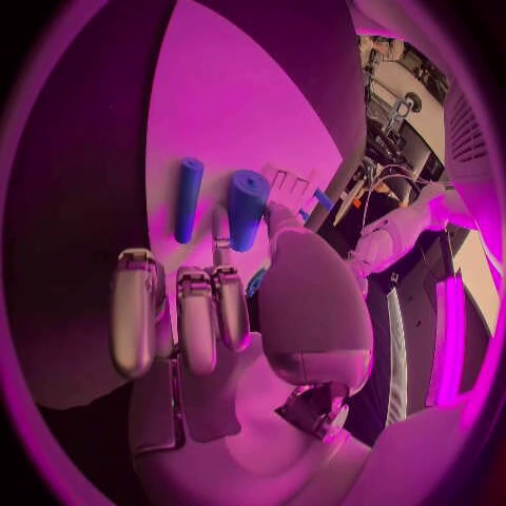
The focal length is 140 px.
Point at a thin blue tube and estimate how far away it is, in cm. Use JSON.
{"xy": [188, 197], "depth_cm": 8.0}
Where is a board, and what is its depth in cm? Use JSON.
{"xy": [210, 106], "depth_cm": 6.5}
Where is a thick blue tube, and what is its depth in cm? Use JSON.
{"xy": [248, 208], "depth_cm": 11.3}
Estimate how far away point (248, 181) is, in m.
0.112
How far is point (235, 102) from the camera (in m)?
0.072
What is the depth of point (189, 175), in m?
0.073
